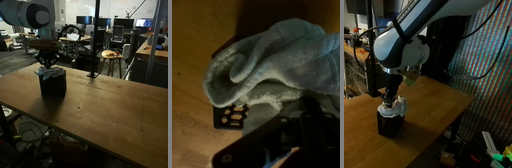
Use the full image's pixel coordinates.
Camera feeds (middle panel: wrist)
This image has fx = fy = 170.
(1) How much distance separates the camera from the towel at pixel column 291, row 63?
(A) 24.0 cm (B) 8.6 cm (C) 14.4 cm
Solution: C
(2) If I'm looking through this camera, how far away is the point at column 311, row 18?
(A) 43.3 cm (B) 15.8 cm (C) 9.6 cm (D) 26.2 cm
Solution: D
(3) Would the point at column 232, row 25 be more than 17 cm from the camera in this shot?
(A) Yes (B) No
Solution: A
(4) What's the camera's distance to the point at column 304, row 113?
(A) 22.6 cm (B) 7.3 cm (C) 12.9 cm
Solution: C
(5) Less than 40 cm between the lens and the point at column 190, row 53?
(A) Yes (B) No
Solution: A
